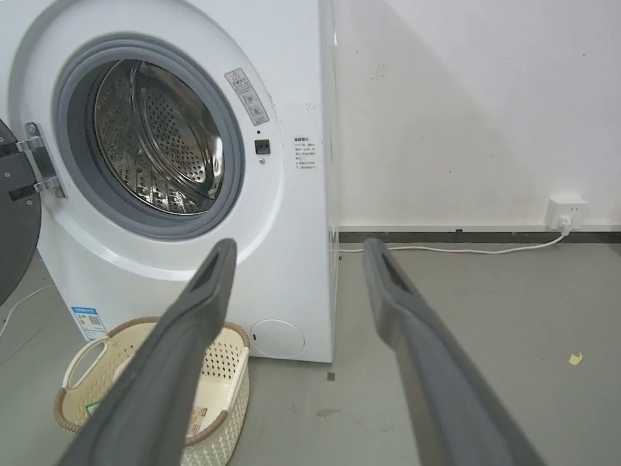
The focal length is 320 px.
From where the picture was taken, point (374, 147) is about 0.98 m away.
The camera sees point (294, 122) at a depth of 0.44 m.
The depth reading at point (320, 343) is 0.65 m.
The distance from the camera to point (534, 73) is 0.84 m.
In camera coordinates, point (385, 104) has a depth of 0.92 m.
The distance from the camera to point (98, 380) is 0.55 m.
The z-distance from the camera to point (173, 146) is 0.82 m.
